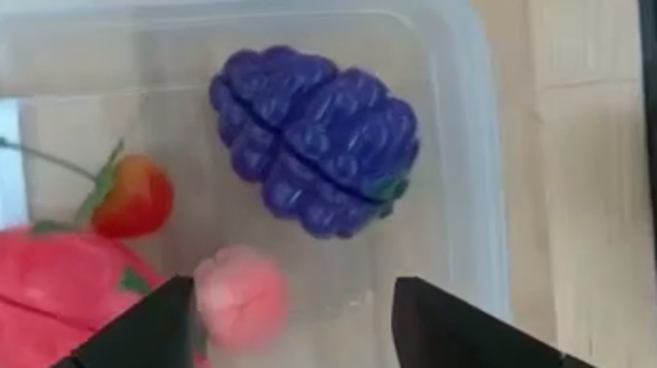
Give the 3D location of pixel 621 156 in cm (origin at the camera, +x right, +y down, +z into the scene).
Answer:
(10.7, -1.0, 24.3)

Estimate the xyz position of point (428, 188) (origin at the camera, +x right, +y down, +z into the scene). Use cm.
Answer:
(3.3, 0.2, 22.0)

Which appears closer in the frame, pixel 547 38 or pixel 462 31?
pixel 462 31

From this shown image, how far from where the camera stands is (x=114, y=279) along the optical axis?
149 millimetres

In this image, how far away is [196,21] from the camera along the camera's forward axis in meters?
0.196

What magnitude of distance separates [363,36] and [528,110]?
67 mm

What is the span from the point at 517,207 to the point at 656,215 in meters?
0.056

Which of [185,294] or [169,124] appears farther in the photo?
[169,124]

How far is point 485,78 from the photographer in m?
0.167

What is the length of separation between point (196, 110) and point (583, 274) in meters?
0.153

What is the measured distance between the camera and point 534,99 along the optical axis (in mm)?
232

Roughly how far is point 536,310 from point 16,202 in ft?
0.605

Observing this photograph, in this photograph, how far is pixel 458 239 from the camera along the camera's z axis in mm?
176

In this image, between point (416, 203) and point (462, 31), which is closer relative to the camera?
point (462, 31)

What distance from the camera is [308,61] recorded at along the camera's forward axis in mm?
171

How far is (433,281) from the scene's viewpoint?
0.726 feet

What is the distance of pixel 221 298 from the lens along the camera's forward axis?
0.168 metres

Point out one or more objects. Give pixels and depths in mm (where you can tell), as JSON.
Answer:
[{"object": "clear tupperware", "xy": [130, 8]}, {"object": "small strawberry", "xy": [130, 198], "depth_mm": 169}, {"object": "pinkish fruit", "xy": [244, 296], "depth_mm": 170}]
